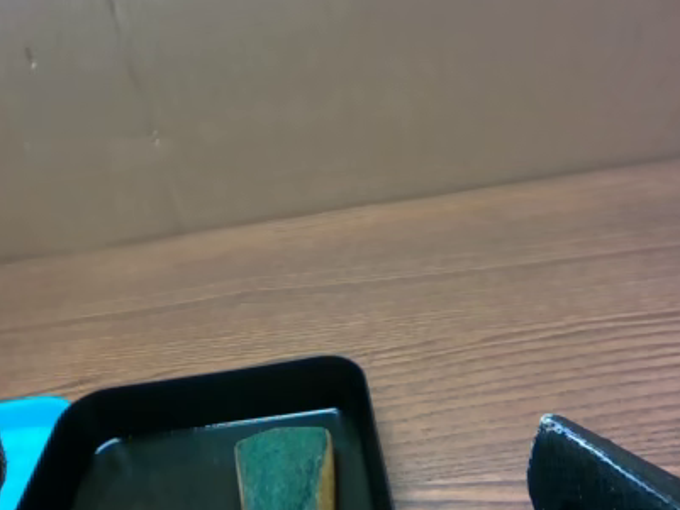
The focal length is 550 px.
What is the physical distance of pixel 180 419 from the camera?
13.54 inches

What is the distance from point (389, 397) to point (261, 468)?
10.8cm

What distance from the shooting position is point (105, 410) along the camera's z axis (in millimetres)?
336

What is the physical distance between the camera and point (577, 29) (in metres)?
0.559

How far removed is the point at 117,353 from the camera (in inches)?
17.32

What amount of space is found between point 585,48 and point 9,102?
593 mm

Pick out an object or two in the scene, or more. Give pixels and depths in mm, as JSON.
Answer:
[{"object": "glossy black tray", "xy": [217, 382], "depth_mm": 337}]

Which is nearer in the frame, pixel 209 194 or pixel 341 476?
pixel 341 476

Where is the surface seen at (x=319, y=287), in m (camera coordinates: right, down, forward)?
(-0.019, 0.028, 0.490)

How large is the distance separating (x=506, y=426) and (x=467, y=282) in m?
0.158

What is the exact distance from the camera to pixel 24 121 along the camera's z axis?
55.3cm

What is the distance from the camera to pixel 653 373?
356mm

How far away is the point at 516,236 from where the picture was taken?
20.66 inches

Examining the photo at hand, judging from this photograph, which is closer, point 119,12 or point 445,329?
point 445,329

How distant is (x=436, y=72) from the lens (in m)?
0.567

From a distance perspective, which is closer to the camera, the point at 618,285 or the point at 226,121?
the point at 618,285

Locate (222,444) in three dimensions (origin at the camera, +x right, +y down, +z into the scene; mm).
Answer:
(-72, 117, 334)

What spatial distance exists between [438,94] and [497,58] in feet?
0.211
